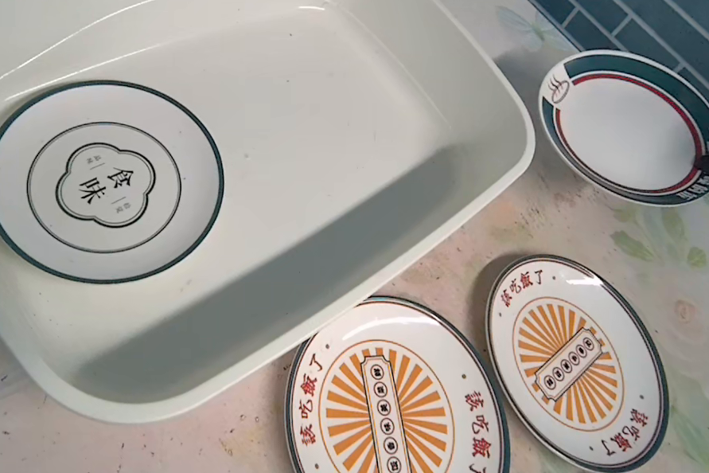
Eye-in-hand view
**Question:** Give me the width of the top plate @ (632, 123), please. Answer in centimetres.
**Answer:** 16.1

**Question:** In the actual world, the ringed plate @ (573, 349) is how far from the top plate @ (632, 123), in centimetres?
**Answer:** 22.0

